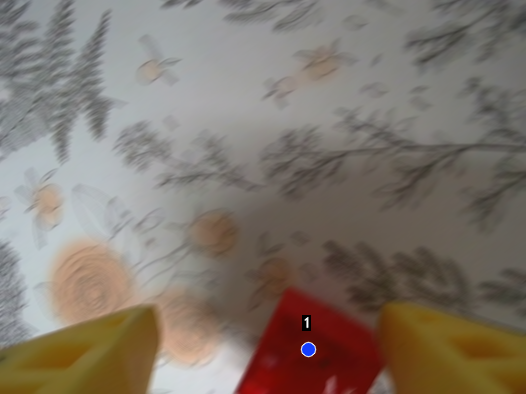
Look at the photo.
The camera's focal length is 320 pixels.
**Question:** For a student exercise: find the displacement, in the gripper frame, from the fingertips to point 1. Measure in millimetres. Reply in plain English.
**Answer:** To land the fingertips on point 1, translate the gripper 11 mm to the right, 3 mm down and 8 mm back.

